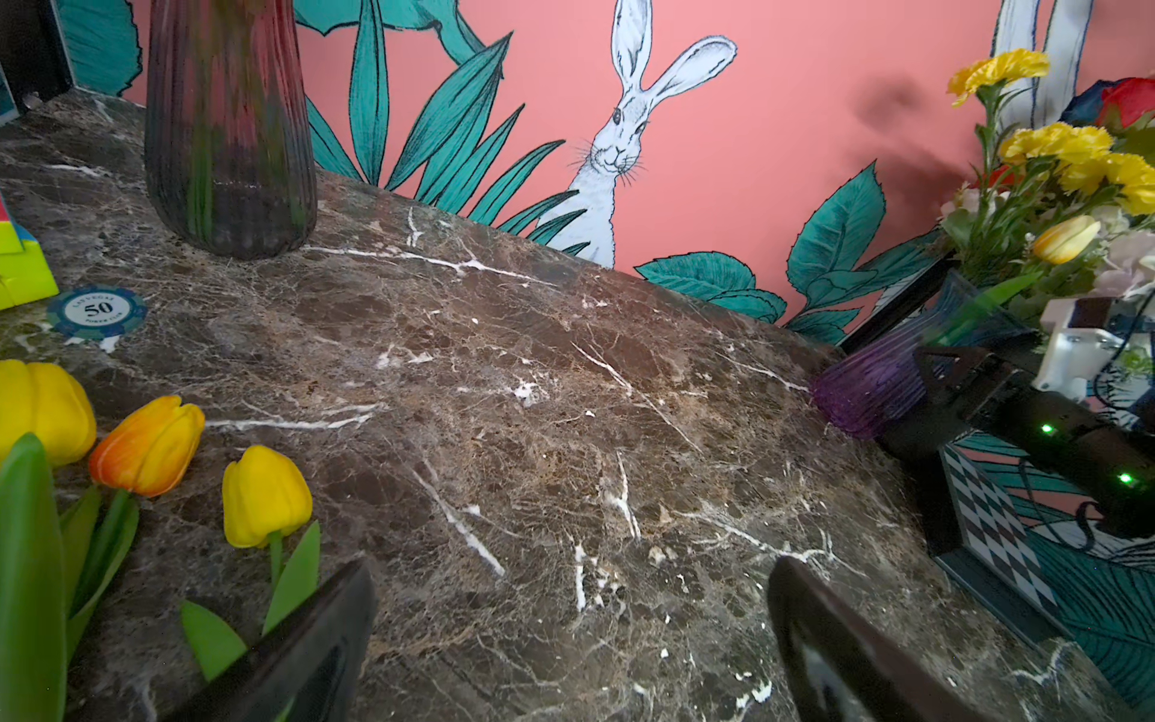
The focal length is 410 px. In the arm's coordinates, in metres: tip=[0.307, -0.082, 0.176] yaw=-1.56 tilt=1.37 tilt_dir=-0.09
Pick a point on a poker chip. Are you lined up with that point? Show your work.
Poker chip: at (97, 308)
Where the gripper would land if lowered vertically: (413, 721)
Error right in the picture ≈ -0.236 m
Error up in the picture ≈ 0.161 m
Picture right, in the arm's axes = (cos(yaw), sin(yaw)) = (cos(-1.56), sin(-1.56)) = (0.011, -1.000)
Picture up, in the arm's axes = (-sin(yaw), cos(yaw)) = (1.000, 0.011)
Move = error right × picture right + error up × picture up = -0.236 × (0.011, -1.000) + 0.161 × (1.000, 0.011) = (0.158, 0.238) m
Goal = tip + move = (0.307, -0.082) + (0.158, 0.238) = (0.465, 0.156) m
Distance to move = √(0.158² + 0.238²) = 0.286 m
Lined up (within 0.02 m)? 0.286 ≥ 0.02, so no
